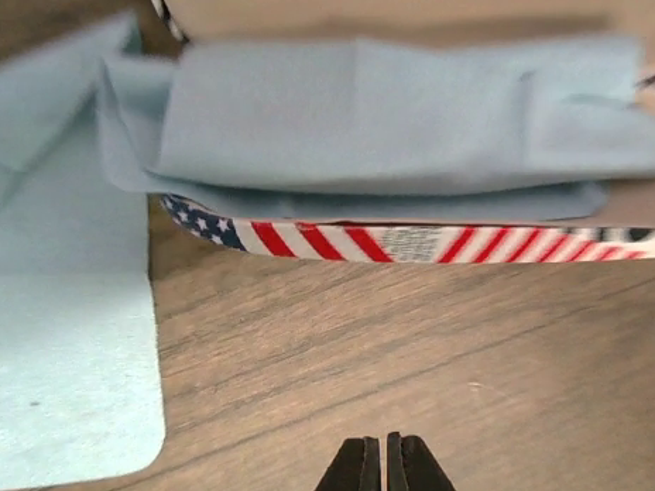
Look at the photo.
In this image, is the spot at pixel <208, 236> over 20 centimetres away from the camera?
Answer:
Nope
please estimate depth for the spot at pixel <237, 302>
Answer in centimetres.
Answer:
About 16.2 centimetres
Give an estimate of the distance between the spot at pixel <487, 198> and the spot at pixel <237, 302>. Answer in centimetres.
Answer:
About 7.6 centimetres
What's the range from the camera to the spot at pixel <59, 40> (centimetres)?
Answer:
About 14.8 centimetres
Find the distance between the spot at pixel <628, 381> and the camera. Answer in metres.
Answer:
About 0.185 metres
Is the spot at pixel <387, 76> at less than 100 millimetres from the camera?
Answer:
Nope
